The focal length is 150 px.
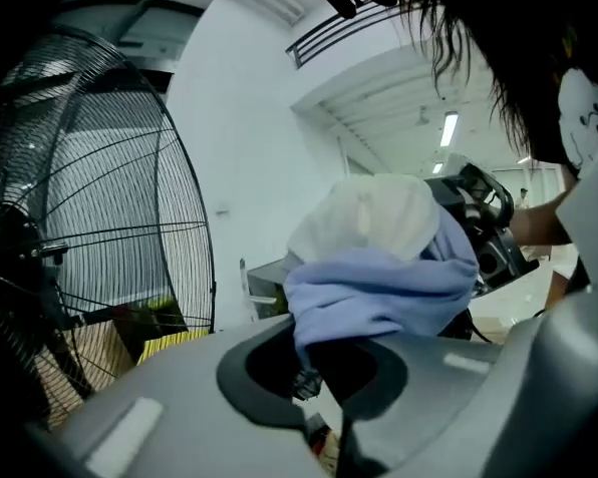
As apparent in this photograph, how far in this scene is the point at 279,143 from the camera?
1256 mm

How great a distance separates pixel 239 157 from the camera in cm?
98.3

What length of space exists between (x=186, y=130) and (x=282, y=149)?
0.815 metres

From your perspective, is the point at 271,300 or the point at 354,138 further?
the point at 354,138

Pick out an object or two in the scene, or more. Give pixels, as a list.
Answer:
- blue garment (384, 293)

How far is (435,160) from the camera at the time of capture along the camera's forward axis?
10.606 ft

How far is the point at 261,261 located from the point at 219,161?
2.463ft

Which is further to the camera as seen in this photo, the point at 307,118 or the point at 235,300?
the point at 307,118

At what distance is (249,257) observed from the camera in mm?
1028

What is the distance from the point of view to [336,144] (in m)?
2.145

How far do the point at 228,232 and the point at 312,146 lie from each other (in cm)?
141.4

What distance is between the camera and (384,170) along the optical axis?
13.981 ft

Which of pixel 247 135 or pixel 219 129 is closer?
pixel 219 129

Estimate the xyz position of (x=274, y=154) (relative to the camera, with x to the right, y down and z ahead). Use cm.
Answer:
(-21.9, -73.7, 121.7)

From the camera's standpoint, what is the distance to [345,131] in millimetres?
2211

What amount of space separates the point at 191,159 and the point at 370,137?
10.312ft

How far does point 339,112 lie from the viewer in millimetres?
1816

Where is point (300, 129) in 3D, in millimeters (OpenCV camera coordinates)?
(7, -1232, 1485)
